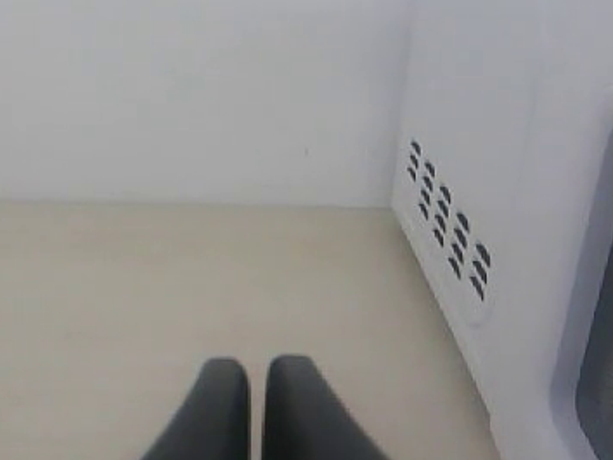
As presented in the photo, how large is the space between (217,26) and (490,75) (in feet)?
0.793

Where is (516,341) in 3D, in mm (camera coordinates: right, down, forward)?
(98, 52, 407)

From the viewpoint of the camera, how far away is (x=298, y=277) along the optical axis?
59.1 cm

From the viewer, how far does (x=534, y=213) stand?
0.389 meters

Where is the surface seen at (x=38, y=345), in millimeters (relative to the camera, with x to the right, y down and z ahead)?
(-157, 68, 494)

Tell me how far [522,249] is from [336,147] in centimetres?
28.7

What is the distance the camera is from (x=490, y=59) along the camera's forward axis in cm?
45.3

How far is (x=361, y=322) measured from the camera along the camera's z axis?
0.542 metres

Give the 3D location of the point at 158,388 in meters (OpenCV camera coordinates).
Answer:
(-0.081, 0.087, 0.465)

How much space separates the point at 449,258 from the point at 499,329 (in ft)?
0.302

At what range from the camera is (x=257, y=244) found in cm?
63.3

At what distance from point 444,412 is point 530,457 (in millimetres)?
80

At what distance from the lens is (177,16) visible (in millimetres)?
611

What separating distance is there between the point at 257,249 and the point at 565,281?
303 millimetres

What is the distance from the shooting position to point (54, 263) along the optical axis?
1.918ft

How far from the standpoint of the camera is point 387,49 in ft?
2.089

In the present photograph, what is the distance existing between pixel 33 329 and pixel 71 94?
0.204m

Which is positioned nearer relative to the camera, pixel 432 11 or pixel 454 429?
pixel 454 429

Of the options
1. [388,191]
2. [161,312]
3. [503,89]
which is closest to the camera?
[503,89]

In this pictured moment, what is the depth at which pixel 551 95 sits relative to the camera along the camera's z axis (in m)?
0.373

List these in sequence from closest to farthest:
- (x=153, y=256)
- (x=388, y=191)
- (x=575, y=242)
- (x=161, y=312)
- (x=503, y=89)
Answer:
(x=575, y=242) < (x=503, y=89) < (x=161, y=312) < (x=153, y=256) < (x=388, y=191)

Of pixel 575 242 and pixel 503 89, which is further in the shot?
pixel 503 89
